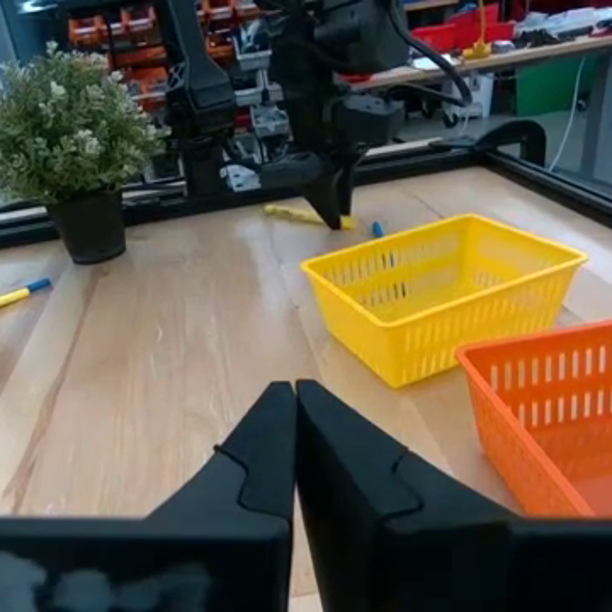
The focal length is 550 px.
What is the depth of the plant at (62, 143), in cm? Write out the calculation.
Physical size ≈ 15.4 cm
Opposite edges: (5, 66), (96, 190)
Apparent size = √((96 - 5)² + (190 - 66)²) = 154 px
Distance = focal length × physical size / apparent size = 550 × 15.4 / 154 = 55.0 cm
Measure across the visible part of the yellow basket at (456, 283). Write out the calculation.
Physical size ≈ 16.3 cm
Opposite edges: (331, 331), (573, 250)
Apparent size = √((573 - 331)² + (331 - 250)²) = 255 px
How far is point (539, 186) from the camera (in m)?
0.612
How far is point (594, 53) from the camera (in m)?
2.600
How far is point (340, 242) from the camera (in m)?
0.569
